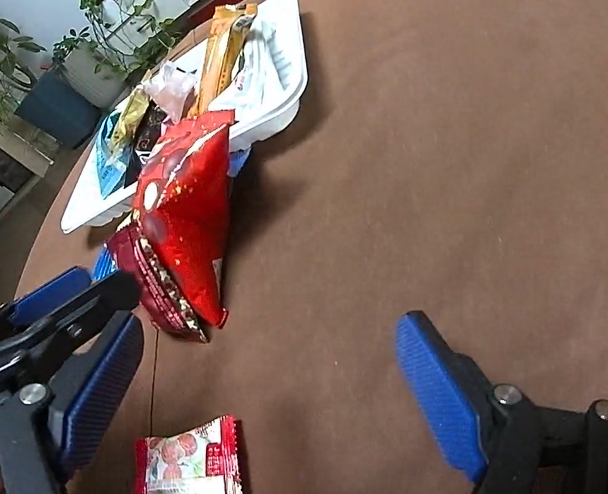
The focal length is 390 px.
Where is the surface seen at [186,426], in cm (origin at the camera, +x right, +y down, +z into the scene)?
(-6.0, 9.7, 18.3)

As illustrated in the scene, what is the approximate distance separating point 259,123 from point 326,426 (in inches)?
7.03

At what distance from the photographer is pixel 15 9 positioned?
69.19 inches

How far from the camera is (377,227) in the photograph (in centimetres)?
18.3

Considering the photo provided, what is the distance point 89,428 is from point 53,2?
2.914m

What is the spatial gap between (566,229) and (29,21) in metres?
3.111

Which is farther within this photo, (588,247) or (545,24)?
(545,24)

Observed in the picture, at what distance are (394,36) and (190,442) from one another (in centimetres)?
29.0

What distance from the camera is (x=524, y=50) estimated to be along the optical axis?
176 mm

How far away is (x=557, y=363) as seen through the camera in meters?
0.112

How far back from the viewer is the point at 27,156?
268.8 cm

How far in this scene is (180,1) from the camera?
70.16 inches

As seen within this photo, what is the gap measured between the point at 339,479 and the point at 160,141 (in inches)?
7.85

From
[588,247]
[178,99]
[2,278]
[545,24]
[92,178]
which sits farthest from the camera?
[2,278]

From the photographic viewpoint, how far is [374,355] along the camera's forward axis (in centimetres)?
15.4

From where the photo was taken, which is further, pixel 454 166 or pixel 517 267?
pixel 454 166

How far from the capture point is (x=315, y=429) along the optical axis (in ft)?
0.495

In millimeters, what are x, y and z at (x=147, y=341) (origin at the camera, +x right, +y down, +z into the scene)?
(-101, 64, 233)

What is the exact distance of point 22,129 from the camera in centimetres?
251.4

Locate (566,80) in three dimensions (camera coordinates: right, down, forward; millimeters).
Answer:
(141, -82, 153)

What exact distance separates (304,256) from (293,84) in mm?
111

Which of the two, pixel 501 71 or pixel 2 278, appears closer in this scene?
pixel 501 71

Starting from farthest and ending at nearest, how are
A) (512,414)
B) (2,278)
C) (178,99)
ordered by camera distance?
(2,278)
(178,99)
(512,414)
